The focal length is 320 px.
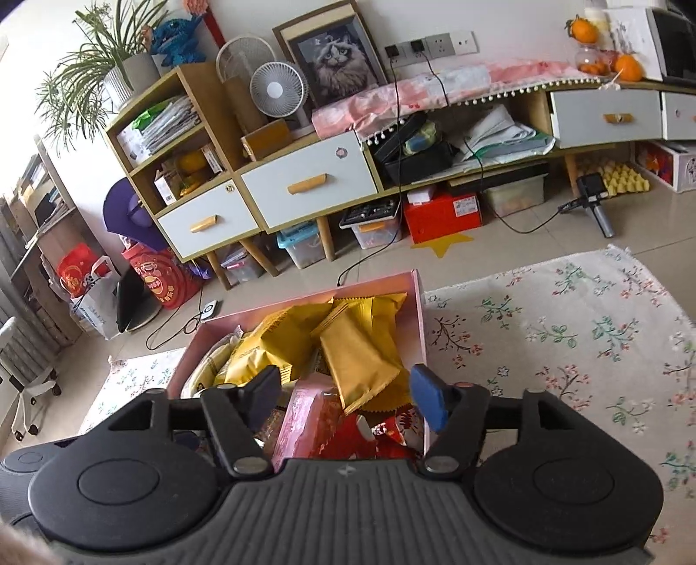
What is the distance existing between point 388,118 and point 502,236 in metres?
0.463

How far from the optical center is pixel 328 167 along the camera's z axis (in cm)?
85.8

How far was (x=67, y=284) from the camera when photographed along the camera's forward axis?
118.5cm

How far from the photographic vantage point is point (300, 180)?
89.1 centimetres

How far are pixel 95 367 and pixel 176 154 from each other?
1.138 m

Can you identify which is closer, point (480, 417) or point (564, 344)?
point (480, 417)

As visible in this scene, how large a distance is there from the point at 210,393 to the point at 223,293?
1219mm

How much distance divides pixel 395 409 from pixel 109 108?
1474 millimetres

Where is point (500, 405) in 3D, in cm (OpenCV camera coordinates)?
(4.4, 3.1, 8.1)

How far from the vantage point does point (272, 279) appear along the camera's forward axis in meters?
1.161

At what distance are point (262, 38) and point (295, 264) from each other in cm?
83.7

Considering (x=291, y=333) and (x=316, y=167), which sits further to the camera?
(x=316, y=167)

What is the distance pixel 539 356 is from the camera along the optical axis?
21.6 centimetres

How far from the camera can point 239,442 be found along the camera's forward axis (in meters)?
0.064

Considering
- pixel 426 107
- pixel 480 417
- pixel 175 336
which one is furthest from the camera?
pixel 175 336

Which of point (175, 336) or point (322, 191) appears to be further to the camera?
point (175, 336)

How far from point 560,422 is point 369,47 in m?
1.124

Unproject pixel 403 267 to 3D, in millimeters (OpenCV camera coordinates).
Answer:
(170, -80, 927)

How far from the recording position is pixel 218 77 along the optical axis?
841 millimetres

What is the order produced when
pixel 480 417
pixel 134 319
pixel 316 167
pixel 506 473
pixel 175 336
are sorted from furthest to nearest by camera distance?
pixel 134 319, pixel 175 336, pixel 316 167, pixel 480 417, pixel 506 473

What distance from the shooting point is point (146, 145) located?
0.827 m

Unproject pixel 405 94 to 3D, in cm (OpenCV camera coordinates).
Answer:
(16.1, -54.1, 74.0)

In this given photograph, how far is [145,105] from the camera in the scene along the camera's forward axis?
769 mm
